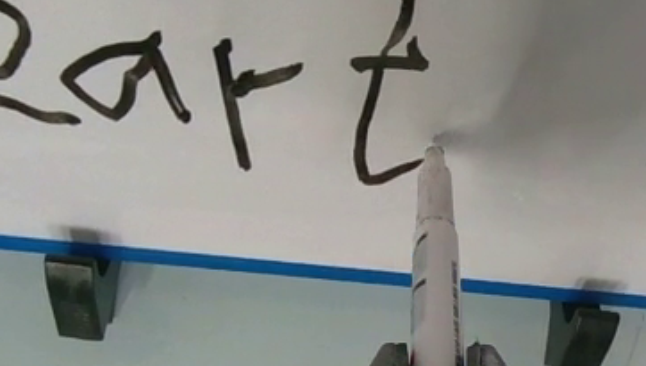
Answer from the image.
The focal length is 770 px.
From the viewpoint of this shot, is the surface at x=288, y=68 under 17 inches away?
yes
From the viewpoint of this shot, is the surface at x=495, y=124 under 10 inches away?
yes
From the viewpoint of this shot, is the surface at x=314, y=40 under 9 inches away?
yes
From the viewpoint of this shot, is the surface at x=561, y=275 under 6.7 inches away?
no
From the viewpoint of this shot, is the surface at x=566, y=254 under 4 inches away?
no
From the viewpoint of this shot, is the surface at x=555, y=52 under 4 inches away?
no
